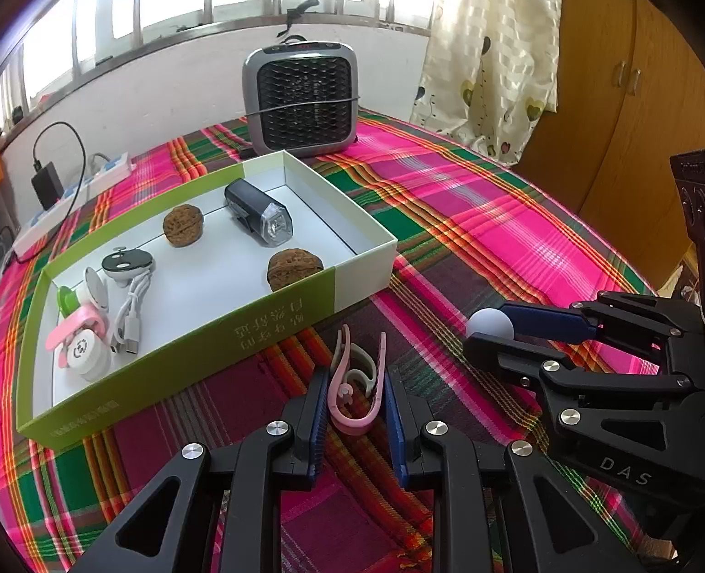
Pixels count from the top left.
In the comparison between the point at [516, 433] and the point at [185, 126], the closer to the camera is the point at [516, 433].
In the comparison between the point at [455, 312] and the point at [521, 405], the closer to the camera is the point at [521, 405].
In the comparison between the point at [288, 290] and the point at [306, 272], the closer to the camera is the point at [288, 290].
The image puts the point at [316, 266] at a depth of 0.14 m.
